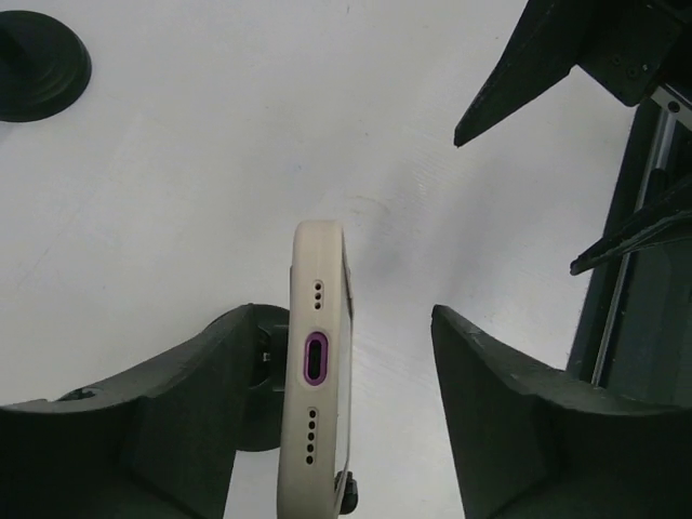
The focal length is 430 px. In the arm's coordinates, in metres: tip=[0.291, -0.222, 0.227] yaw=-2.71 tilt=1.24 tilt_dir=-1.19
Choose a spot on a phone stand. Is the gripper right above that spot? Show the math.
Phone stand: pixel (44, 58)
Going straight down, the gripper lands at: (309, 375)
Offset right in the image ≈ -0.249 m
Offset up in the image ≈ 0.272 m
Image right, in the arm's axes = (cos(yaw), sin(yaw)) = (cos(-2.71), sin(-2.71)) = (-0.908, -0.418)
Image up, in the arm's axes = (-sin(yaw), cos(yaw)) = (0.418, -0.908)
Move = offset right * image right + offset up * image up = -0.249 * (-0.908, -0.418) + 0.272 * (0.418, -0.908) = (0.340, -0.143) m
New position = tip + move = (0.291, -0.222) + (0.340, -0.143) = (0.631, -0.365) m
Length of the move = sqrt(0.340^2 + (-0.143)^2) = 0.369 m
Lined up (within 0.02 m)? 0.369 >= 0.02, so no
